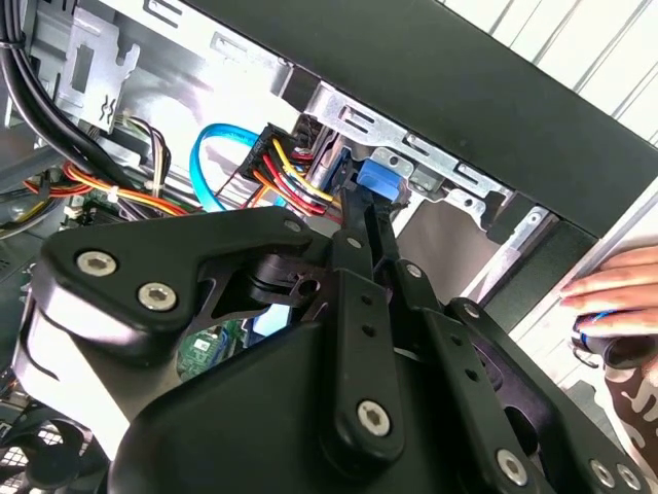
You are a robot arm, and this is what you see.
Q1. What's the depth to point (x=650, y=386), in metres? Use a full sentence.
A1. The distance between the lens and point (x=650, y=386) is 0.487 m.

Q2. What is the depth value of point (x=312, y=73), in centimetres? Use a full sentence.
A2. From the viewpoint of this photo, point (x=312, y=73) is 13.1 cm away.

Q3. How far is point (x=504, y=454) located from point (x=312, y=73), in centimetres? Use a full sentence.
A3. The distance of point (x=504, y=454) from point (x=312, y=73) is about 11.6 cm.

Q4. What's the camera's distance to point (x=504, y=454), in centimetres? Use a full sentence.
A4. The camera sees point (x=504, y=454) at a depth of 6.7 cm.

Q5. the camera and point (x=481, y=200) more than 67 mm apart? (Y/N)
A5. Y

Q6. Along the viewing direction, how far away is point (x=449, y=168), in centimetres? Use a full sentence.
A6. The camera sees point (x=449, y=168) at a depth of 14.7 cm.

